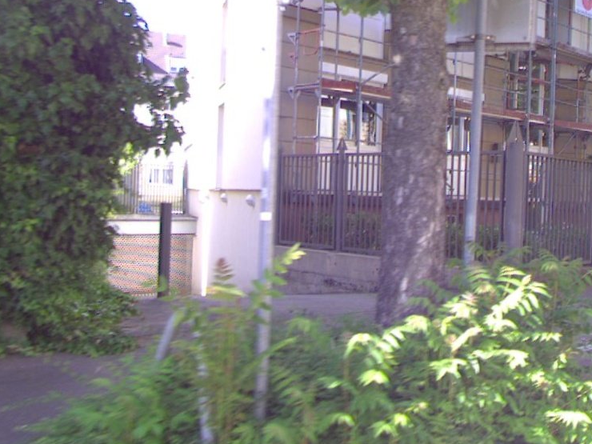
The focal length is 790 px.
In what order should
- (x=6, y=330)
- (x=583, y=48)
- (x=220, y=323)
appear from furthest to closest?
(x=583, y=48)
(x=220, y=323)
(x=6, y=330)

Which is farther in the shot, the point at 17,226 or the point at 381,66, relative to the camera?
the point at 381,66

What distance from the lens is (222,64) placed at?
24.2 m

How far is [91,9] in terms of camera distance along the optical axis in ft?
19.4

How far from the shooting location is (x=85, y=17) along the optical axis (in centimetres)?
596

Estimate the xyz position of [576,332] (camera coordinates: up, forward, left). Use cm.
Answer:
(-113, 831, -299)

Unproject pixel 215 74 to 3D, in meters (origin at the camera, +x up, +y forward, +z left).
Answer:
(4.49, 25.18, 2.49)

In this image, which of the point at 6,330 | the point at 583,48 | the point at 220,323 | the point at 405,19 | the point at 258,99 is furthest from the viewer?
the point at 583,48

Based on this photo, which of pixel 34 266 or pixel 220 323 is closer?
pixel 34 266

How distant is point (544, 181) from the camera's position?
77.3 ft

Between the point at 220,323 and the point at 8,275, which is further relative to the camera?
the point at 220,323

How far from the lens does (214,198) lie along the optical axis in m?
26.0

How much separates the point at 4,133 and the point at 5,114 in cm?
14

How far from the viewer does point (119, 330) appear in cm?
702

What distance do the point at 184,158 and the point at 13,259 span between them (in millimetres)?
24939

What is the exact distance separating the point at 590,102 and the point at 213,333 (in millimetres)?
19594

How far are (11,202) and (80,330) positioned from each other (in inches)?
50.8

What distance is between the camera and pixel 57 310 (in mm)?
7879

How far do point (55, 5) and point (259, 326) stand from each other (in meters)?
3.55

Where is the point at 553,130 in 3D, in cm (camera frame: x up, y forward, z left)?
(235, 2064, -685)

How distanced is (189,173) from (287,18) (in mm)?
27593

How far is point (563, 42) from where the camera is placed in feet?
68.6

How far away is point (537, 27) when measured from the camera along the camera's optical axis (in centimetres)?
599
